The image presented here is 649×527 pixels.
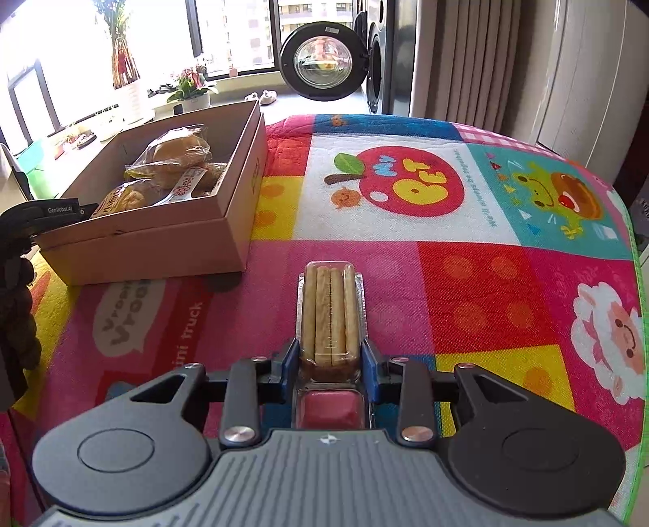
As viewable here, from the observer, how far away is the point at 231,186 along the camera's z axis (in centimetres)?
19.4

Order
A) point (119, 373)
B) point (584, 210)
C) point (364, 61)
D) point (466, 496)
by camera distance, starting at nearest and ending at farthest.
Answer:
point (466, 496)
point (119, 373)
point (584, 210)
point (364, 61)

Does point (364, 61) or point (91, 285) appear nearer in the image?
point (91, 285)

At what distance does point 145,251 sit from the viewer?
0.191 metres

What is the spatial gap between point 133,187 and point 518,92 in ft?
2.908

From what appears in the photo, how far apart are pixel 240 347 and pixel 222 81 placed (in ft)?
8.656

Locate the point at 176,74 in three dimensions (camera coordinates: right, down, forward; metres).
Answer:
(-1.107, -1.437, 1.620)

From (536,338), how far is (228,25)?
2.790 metres

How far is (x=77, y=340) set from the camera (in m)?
0.177

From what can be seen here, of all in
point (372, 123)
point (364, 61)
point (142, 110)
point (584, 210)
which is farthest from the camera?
point (142, 110)

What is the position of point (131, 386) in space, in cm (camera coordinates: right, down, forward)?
(-13.1, 7.4, 15.8)

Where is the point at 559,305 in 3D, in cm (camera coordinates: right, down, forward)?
(18.2, 2.5, 18.9)

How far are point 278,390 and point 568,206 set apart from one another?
37.5 centimetres

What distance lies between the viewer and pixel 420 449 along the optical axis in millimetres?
53

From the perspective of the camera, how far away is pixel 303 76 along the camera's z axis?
1.455m

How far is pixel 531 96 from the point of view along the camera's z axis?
21.38 inches

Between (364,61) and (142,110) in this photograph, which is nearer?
(364,61)

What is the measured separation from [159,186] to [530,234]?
14.55 inches

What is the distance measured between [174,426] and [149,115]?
2.773 metres

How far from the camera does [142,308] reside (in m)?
0.198

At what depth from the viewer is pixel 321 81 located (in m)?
1.494

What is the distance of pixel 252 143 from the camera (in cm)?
25.3

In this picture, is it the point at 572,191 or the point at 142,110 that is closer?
the point at 572,191
